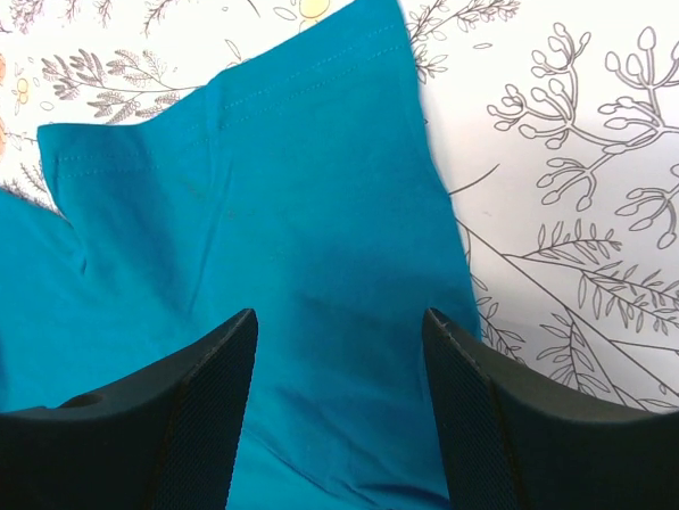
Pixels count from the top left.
Input: Depth of the surface at 635,39 from the viewer? Answer in millimeters. Number only.
Output: 124
Input: What's the z-distance of the surface at 441,314 from the camera? Answer in millimeters. Number only.
Output: 140
Input: How far does the surface at 258,279 lie from the point of view of this shot? Answer in millimeters. Number only.
Output: 183
Input: The surface at 127,417 or the surface at 270,131: which one is nearer the camera?
Output: surface at 127,417
Input: distance camera the surface at 332,320
Answer in millimeters. Number only.
Output: 171
Input: Tell me how far it is between the surface at 270,131 and the surface at 332,320. Answer in millimeters. Number only.
Output: 77
Input: Need depth of the surface at 379,352 from the camera. Answer in millimeters. Number only.
Output: 164
